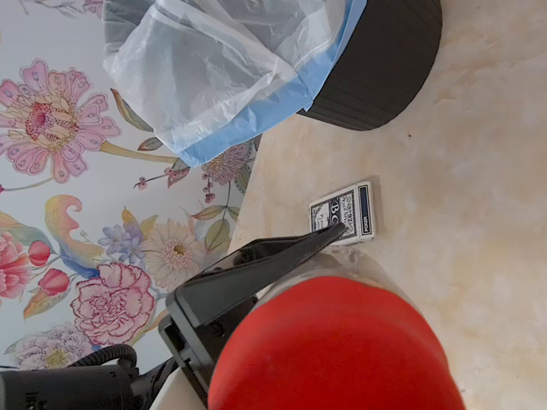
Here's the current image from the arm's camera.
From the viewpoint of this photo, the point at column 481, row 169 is 33 cm away.
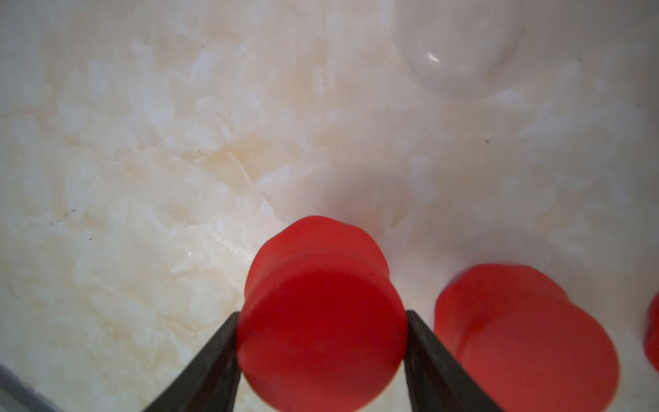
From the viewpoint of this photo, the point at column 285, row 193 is 15 cm away.
